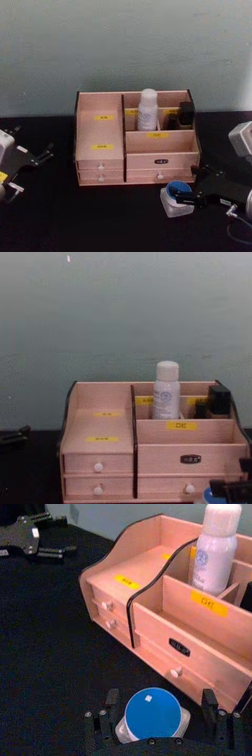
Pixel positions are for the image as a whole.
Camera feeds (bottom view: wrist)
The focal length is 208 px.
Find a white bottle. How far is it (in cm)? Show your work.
Location: (215, 551)
Endpoints: (196, 543), (235, 551)
Apparent size = sqrt((235 - 196)^2 + (551 - 543)^2) = 40 px
Physical size: about 4.3 cm
Depth = focal length * physical size / apparent size = 208 * 4.3 / 40 = 22.4 cm
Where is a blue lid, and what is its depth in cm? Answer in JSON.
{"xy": [152, 714], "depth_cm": 19.3}
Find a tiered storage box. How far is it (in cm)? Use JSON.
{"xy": [157, 636], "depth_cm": 25.6}
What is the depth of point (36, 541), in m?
0.320
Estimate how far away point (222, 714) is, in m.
0.134
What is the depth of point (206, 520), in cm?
21.3
